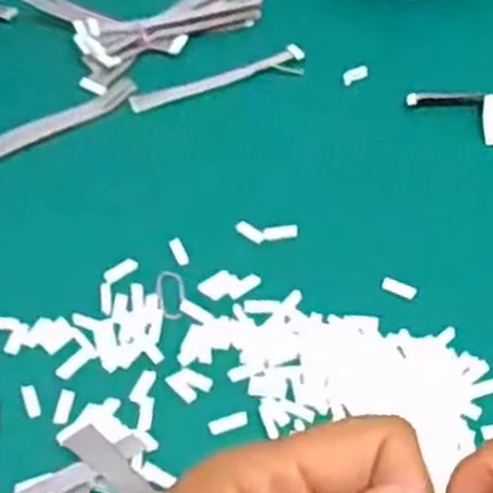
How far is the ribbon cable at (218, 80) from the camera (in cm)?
45.1
